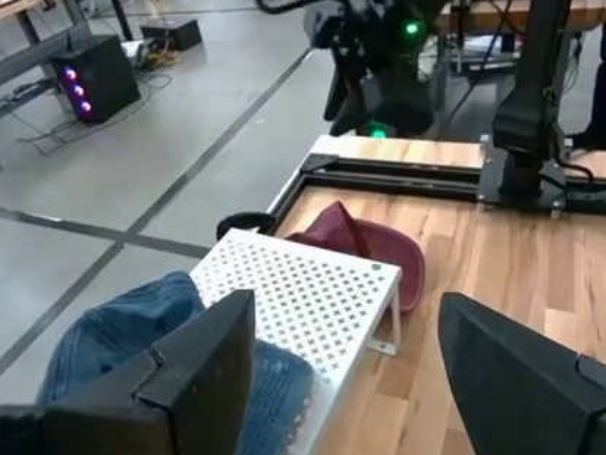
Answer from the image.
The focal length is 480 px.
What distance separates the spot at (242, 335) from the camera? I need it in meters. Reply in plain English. The spot at (242, 335) is at a depth of 0.089 meters.
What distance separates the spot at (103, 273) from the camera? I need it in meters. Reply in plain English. The spot at (103, 273) is at a depth of 2.112 meters.
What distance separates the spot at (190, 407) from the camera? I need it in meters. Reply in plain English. The spot at (190, 407) is at a depth of 0.063 meters.
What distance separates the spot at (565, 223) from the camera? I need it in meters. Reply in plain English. The spot at (565, 223) is at a depth of 0.708 meters.
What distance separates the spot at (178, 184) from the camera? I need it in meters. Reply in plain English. The spot at (178, 184) is at a depth of 2.611 meters.
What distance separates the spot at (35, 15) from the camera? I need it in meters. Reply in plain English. The spot at (35, 15) is at a depth of 3.579 meters.
